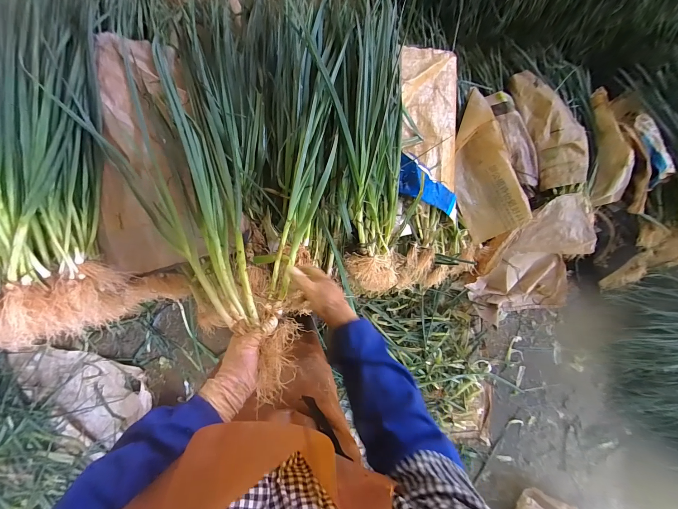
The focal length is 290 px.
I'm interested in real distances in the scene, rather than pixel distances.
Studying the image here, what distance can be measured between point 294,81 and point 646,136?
1233 millimetres

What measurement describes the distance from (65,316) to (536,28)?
179.3cm

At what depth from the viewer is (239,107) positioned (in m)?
0.689

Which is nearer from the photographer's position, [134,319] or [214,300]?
[214,300]

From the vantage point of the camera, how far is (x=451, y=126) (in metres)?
0.822

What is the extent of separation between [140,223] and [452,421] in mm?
1536

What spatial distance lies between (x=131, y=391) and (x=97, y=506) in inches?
47.09

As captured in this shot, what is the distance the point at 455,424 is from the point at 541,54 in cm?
164.8

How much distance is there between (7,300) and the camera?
1.910 feet

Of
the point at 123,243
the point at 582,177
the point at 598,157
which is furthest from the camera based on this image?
the point at 598,157

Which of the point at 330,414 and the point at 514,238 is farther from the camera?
the point at 514,238

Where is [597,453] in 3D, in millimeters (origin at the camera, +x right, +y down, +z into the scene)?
(1444, 1108, 1639)

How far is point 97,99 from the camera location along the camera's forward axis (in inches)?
25.46

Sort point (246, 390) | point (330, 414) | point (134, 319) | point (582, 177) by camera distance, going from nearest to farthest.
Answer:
point (246, 390)
point (330, 414)
point (582, 177)
point (134, 319)

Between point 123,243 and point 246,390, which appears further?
point 123,243

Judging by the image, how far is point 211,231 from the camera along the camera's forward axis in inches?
21.67

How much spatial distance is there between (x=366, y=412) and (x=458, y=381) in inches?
43.80

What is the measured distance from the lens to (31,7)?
63.2cm

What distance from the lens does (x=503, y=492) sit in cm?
152.9

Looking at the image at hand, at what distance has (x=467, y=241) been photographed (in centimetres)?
96.4

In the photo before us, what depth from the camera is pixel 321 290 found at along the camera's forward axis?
503 millimetres

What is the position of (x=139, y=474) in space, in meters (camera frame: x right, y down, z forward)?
(-0.212, 0.233, 0.311)

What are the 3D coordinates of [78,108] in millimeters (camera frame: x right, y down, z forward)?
(-562, -314, 634)
